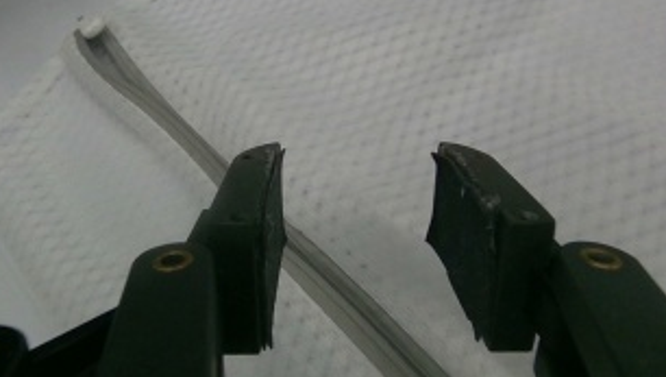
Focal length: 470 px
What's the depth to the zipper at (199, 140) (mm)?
188 millimeters
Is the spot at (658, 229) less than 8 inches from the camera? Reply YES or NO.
YES
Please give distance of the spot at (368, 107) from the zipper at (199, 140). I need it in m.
0.069 meters
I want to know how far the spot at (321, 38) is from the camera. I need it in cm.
19.8 centimeters
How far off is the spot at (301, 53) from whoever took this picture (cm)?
19.6 centimeters
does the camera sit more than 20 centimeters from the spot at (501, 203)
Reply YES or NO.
NO
